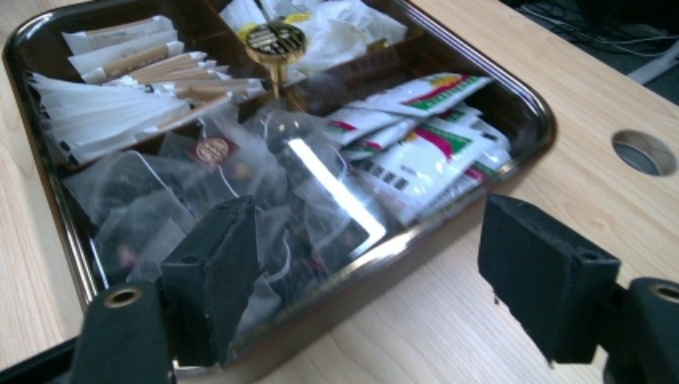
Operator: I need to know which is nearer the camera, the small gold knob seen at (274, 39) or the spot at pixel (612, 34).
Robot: The nearer one is the small gold knob seen at (274, 39).
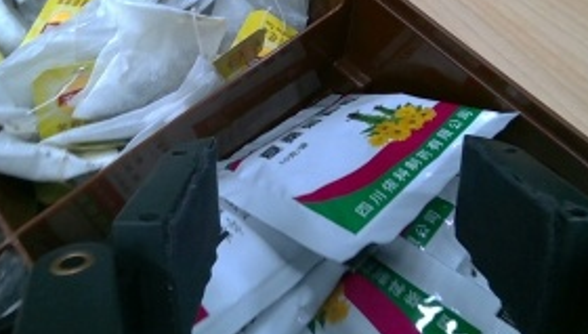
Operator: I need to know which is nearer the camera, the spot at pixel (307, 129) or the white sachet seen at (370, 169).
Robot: The nearer one is the white sachet seen at (370, 169).
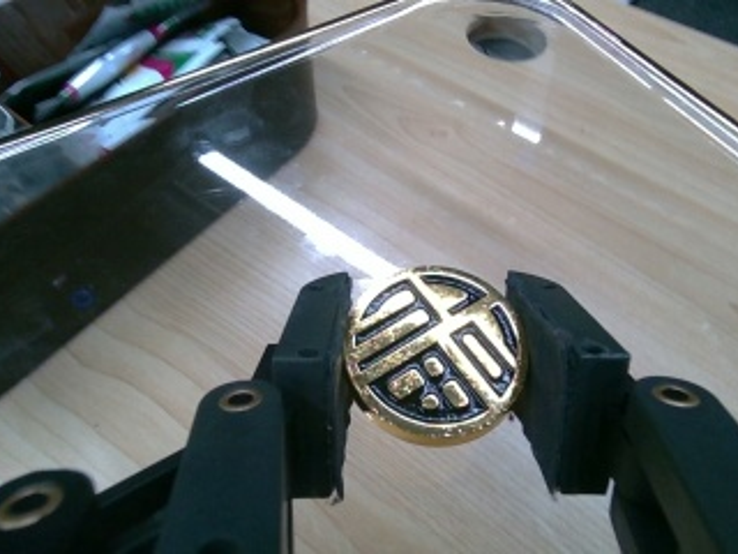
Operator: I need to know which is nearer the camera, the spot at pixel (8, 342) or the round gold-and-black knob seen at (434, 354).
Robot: The nearer one is the round gold-and-black knob seen at (434, 354).
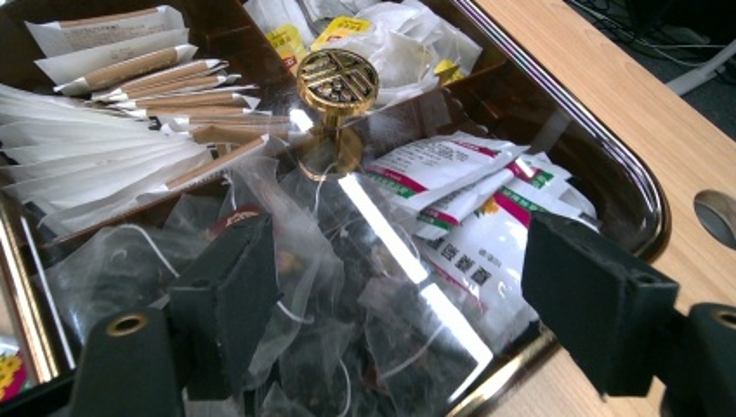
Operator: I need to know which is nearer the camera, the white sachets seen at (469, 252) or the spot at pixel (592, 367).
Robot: The nearer one is the spot at pixel (592, 367).
